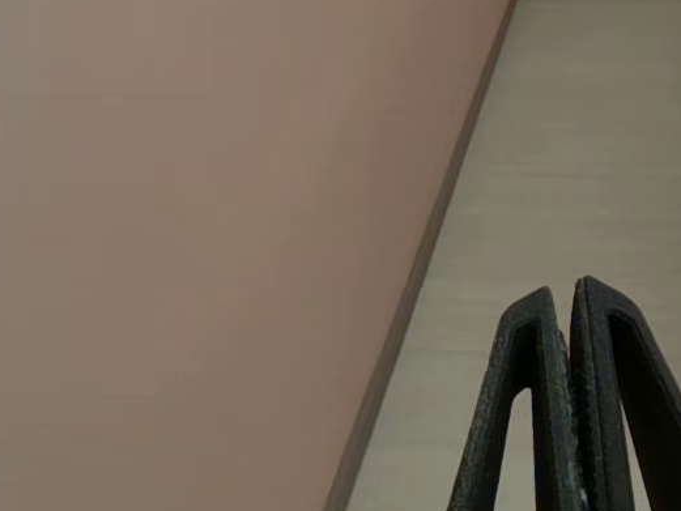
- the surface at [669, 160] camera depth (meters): 1.71
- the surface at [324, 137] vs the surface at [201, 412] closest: surface at [201, 412]
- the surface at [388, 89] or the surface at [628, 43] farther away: surface at [628, 43]
